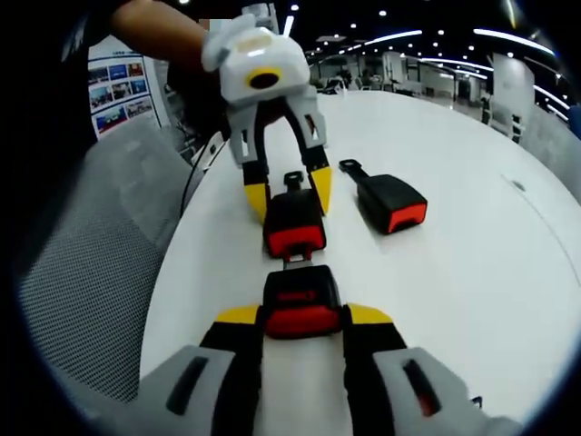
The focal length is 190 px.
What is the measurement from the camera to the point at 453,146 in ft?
0.979

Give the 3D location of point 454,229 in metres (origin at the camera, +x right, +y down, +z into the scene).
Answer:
(0.161, 0.006, 0.150)

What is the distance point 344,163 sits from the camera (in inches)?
10.51

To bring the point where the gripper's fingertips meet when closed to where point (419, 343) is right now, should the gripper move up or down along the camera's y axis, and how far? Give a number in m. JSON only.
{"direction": "down", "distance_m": 0.018}

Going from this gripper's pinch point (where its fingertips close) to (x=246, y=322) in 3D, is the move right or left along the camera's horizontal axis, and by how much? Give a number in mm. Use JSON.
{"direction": "left", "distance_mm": 30}

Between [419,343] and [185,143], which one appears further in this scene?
[185,143]

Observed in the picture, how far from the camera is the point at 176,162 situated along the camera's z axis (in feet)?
0.962

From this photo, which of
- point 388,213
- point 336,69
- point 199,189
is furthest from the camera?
point 336,69

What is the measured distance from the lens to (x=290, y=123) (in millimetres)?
174

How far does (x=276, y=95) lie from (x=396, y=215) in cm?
14.9

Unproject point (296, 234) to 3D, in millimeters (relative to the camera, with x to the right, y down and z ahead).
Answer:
(-1, 9, 152)

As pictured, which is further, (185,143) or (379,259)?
(185,143)

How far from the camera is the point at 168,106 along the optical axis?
1.591m

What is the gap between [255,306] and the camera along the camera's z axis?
0.348ft

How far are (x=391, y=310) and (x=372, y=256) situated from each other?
5.0 centimetres

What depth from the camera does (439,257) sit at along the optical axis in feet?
0.434

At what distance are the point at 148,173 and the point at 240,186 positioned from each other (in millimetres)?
157

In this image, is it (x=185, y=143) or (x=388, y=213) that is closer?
(x=388, y=213)

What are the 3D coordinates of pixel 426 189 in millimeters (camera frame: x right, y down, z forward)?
(163, -43, 202)

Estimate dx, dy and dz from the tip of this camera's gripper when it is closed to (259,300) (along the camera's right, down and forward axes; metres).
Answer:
(-0.034, -0.002, 0.012)

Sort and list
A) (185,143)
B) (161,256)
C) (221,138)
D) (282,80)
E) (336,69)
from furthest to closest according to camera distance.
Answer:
(336,69) > (185,143) > (221,138) > (161,256) > (282,80)

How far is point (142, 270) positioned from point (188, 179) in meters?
0.187

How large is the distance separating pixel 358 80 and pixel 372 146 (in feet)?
19.703

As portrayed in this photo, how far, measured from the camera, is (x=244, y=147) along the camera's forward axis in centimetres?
17.0

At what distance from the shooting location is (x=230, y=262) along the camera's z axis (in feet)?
0.562

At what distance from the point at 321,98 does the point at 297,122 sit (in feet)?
3.505

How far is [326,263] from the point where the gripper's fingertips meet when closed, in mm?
45
